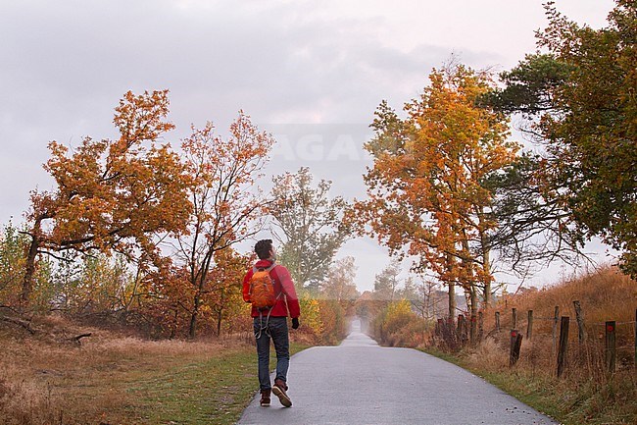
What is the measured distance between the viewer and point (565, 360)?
11.8 meters

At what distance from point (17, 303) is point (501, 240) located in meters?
17.6

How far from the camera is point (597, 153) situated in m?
9.21

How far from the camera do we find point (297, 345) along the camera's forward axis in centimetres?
3147

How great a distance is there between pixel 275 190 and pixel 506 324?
1827 cm

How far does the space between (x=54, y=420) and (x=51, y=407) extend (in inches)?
23.5

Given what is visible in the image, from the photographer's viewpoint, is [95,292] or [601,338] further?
[95,292]

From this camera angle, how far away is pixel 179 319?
1149 inches

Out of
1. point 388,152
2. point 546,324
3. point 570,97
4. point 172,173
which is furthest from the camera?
point 388,152

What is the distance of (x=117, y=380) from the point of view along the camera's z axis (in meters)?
12.6

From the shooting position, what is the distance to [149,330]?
28.6 meters

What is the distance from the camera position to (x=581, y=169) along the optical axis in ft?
38.3

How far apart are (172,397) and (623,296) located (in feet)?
41.5

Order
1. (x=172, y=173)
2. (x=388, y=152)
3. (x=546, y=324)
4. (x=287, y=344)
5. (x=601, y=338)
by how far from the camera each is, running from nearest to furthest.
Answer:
(x=287, y=344) → (x=601, y=338) → (x=546, y=324) → (x=172, y=173) → (x=388, y=152)

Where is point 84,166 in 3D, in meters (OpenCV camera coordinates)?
(-9.32, -1.84, 25.81)

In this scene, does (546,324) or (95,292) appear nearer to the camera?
(546,324)

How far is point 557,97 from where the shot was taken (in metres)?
12.2

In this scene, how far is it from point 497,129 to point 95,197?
1807cm

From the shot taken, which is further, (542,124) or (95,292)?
(95,292)

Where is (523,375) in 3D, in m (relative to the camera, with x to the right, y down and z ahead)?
(4.05, 3.21, 12.78)

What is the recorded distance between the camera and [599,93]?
34.2ft

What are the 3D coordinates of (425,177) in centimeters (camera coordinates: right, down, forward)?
(503, -165, 3033)

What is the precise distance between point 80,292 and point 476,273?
22.3m
